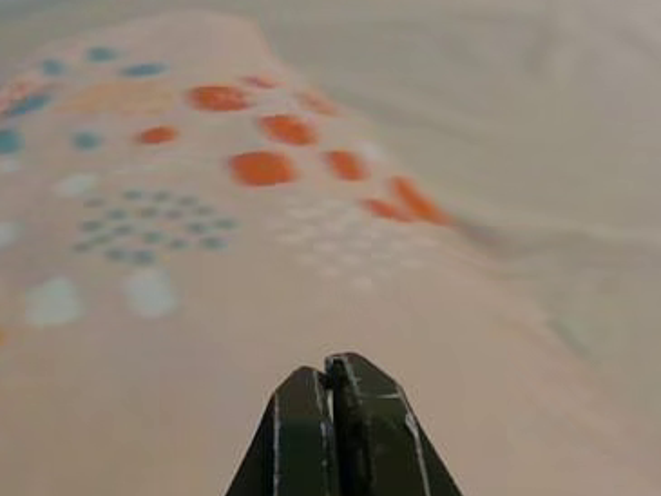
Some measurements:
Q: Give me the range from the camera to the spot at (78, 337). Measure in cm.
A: 25.3 cm.
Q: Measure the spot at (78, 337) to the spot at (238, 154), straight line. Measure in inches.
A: 5.1 in.
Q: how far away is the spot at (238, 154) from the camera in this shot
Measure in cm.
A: 34.9 cm.
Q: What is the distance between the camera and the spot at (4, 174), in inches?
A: 13.3 in.
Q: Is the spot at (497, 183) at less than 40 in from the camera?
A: Yes.
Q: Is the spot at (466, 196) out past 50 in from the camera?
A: No.
